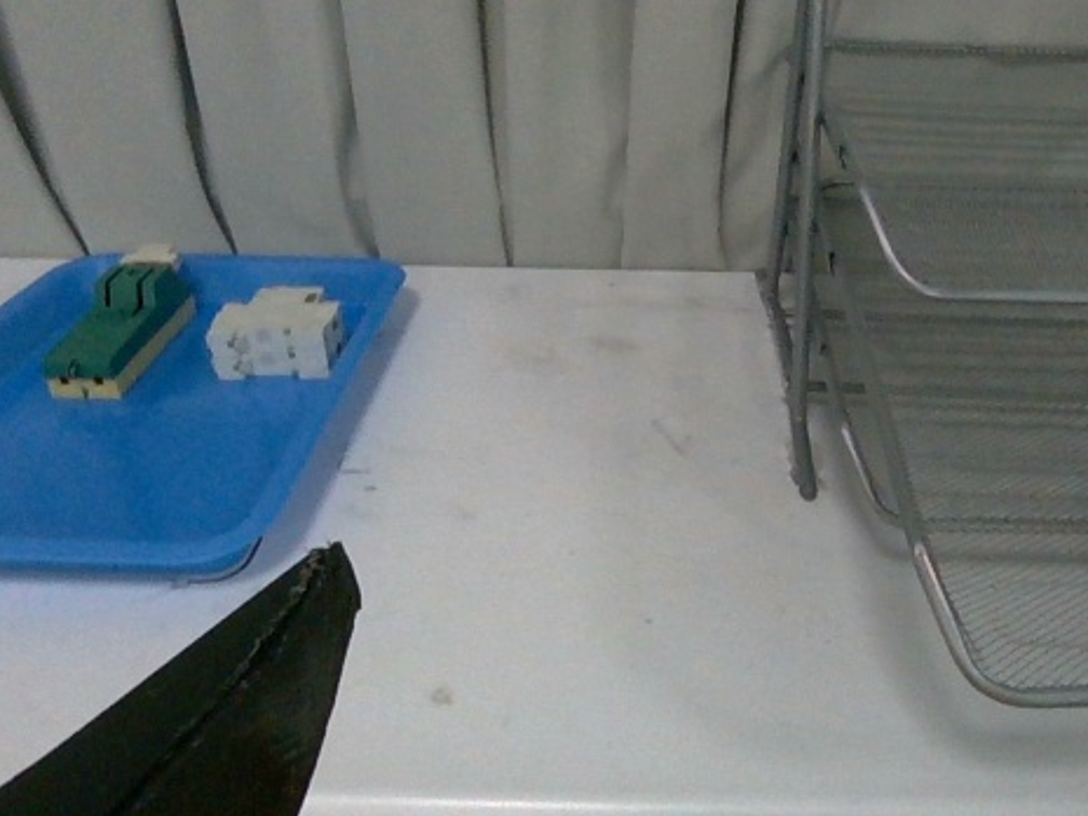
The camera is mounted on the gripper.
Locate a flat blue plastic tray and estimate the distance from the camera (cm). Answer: 123,420, 56.9 cm
